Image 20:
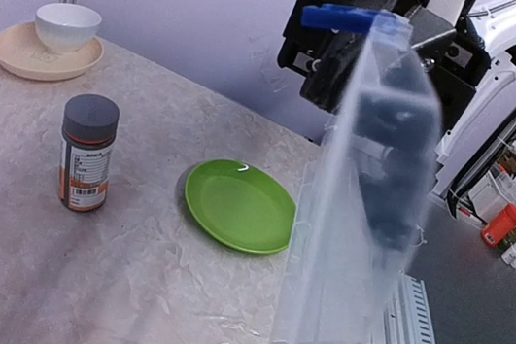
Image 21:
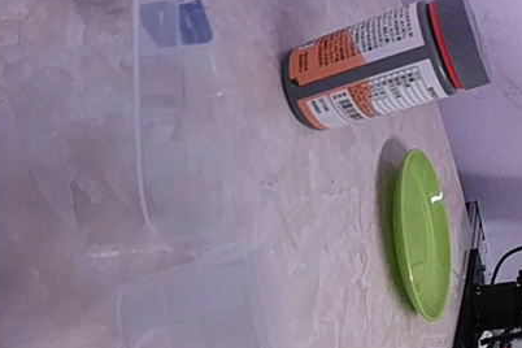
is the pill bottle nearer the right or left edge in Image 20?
left
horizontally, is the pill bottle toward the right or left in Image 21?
right
